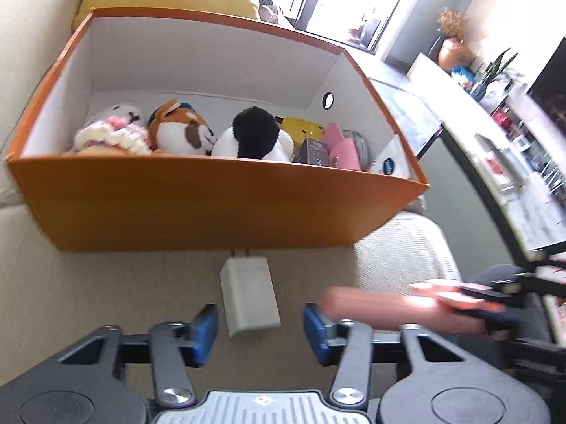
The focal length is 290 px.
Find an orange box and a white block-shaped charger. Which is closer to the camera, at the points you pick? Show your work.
Orange box: pixel (142, 56), depth ≈ 24.4 cm
White block-shaped charger: pixel (246, 282), depth ≈ 20.8 cm
Comparison: 20.8 < 24.4
Closer to the camera: white block-shaped charger
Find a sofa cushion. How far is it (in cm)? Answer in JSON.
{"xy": [30, 298], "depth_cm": 17.0}
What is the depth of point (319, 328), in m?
0.103
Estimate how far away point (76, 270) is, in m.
0.195
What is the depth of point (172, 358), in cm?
7.8
